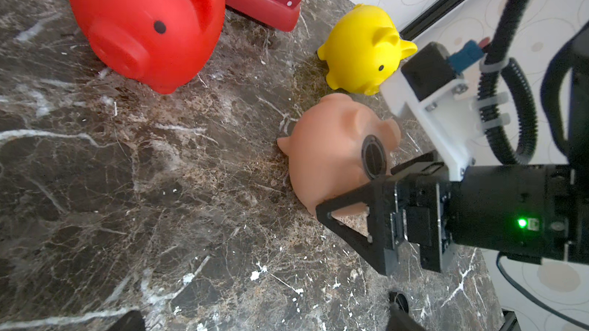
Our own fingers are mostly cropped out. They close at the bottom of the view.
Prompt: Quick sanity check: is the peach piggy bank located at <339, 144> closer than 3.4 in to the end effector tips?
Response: No

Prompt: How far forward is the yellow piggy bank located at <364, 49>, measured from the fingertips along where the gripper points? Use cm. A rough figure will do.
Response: 32

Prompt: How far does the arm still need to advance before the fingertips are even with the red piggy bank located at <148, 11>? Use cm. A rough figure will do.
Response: 12

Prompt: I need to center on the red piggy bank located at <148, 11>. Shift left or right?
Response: left

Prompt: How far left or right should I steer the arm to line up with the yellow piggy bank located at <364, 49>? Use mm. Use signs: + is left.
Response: -140

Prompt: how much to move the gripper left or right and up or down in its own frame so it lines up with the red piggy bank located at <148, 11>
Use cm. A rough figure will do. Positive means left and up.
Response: [7, 11]

